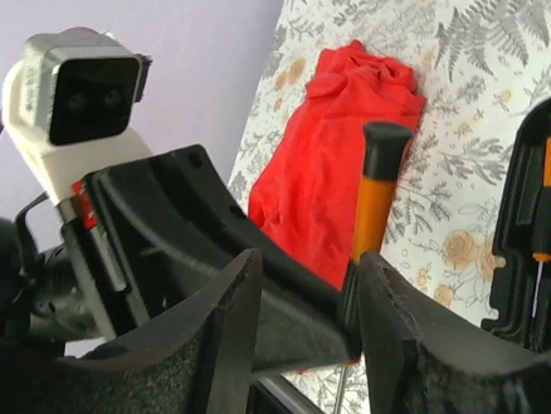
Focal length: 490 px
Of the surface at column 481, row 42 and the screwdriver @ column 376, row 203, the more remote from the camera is the surface at column 481, row 42.
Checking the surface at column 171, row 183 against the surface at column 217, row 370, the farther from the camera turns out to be the surface at column 171, row 183.
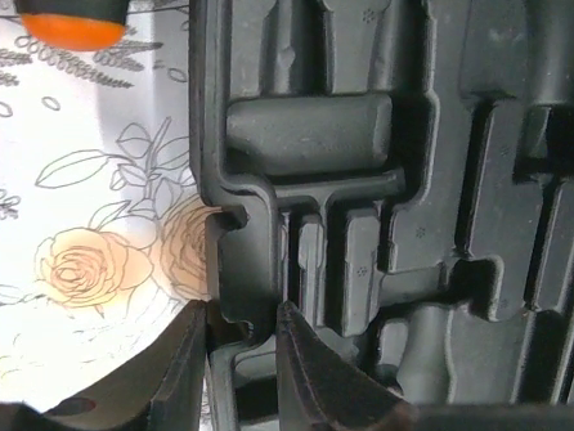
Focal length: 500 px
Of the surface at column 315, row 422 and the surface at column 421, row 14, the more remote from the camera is the surface at column 421, row 14.
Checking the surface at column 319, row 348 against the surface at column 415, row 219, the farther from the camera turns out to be the surface at column 415, row 219.
